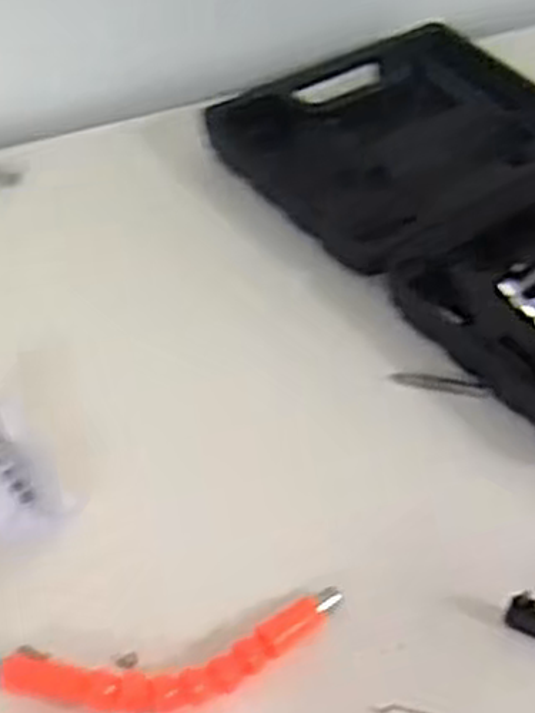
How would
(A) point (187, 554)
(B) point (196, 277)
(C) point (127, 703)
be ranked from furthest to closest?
(B) point (196, 277) → (A) point (187, 554) → (C) point (127, 703)

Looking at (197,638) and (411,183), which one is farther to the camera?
(411,183)

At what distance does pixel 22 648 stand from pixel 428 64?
45.6cm

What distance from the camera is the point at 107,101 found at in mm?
1129

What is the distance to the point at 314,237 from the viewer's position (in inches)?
24.10

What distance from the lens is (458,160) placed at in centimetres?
64.1

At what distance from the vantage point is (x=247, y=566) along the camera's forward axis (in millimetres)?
477

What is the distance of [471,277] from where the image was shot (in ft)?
1.911

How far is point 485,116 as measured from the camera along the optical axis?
0.663 m

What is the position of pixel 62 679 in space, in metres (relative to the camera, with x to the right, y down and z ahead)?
(-0.082, 0.129, 0.424)

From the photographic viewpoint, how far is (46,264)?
0.617m

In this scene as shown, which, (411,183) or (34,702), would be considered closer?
(34,702)

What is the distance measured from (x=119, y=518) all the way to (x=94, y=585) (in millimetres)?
35

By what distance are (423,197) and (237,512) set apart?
236 millimetres

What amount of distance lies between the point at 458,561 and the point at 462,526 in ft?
0.058

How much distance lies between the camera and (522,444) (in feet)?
1.670

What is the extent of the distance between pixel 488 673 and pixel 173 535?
0.156 m

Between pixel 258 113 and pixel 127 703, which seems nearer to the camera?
pixel 127 703

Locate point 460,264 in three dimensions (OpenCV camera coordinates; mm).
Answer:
(110, -53, 594)

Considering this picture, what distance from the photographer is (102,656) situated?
1.469 ft

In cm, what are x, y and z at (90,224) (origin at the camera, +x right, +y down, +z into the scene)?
(-10.3, -7.7, 63.2)

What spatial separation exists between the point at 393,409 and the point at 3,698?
0.747 ft

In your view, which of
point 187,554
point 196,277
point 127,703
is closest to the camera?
point 127,703
